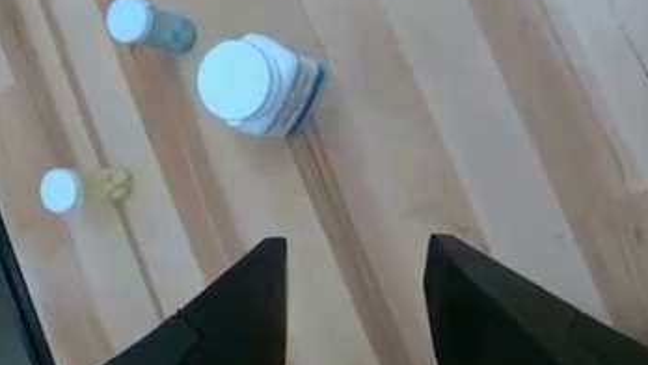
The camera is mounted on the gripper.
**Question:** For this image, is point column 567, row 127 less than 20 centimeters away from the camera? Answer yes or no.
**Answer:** No

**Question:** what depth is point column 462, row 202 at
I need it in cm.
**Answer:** 34.9 centimeters.

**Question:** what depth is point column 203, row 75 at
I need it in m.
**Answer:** The camera is 0.298 meters from point column 203, row 75.

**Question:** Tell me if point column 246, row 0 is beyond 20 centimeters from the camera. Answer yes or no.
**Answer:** Yes

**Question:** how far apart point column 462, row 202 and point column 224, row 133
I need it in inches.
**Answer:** It's about 6.1 inches.

